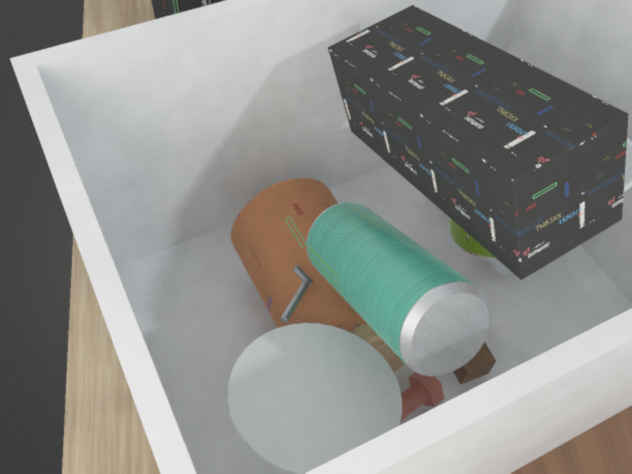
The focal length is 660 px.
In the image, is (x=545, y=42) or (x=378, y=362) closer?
(x=378, y=362)

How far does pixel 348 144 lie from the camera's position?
579 mm

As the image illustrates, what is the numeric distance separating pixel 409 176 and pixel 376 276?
0.276 ft

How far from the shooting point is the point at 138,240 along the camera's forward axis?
0.546 meters

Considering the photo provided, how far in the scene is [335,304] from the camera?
0.437 m

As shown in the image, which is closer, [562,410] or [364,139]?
[562,410]

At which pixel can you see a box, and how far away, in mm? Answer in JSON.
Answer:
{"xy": [485, 136], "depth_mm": 316}

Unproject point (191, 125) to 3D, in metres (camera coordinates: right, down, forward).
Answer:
(-0.090, -0.080, 0.475)

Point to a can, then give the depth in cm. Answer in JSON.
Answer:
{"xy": [400, 288], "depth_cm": 33.1}

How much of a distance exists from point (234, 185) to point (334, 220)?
0.163 m

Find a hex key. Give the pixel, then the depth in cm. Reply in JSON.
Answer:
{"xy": [298, 293], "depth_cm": 43.5}

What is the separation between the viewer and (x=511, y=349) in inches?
20.76

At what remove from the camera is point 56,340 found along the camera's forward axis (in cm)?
132.7

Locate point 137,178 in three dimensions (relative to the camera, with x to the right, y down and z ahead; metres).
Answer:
(-0.132, -0.044, 0.490)

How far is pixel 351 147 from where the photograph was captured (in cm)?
58.5

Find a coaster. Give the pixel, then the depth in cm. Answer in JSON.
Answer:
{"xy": [311, 396], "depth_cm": 38.7}

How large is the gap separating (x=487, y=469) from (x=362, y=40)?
0.275 meters

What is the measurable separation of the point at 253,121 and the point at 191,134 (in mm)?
50

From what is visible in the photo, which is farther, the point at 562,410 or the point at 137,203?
the point at 137,203

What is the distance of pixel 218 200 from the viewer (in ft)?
1.821

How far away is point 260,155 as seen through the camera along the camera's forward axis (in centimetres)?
53.5
